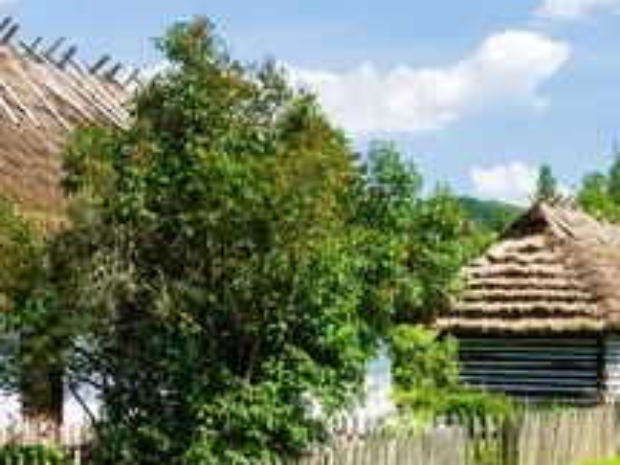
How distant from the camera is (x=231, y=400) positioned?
1197 centimetres

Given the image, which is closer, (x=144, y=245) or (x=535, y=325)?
(x=144, y=245)

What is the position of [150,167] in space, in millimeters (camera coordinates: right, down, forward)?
(-1404, -569, 12130)

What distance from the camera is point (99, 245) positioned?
1211 centimetres

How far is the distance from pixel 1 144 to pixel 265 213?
966cm

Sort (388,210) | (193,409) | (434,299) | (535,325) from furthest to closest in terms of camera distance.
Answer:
(535,325) > (434,299) > (388,210) > (193,409)

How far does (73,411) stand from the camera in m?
20.1

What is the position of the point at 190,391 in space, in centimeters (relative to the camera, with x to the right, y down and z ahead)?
(-104, 139, 1197)

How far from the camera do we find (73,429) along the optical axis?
63.6 feet

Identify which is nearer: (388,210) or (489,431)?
(388,210)

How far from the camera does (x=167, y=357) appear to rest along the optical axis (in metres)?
12.1

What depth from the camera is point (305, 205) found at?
11893 mm

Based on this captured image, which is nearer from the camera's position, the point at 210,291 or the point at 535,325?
the point at 210,291

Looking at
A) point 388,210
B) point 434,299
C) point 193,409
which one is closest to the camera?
point 193,409

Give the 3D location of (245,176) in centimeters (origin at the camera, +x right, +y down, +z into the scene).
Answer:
(-55, -48, 1175)

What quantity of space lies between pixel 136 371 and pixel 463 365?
879 inches

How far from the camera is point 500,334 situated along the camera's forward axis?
31.4 m

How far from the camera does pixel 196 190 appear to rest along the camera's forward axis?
39.0ft

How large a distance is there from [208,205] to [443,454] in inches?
217

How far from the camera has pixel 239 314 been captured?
1207 cm

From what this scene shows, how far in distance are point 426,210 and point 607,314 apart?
15566mm

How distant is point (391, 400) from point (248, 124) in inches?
597

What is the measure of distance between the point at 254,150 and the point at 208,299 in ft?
4.64
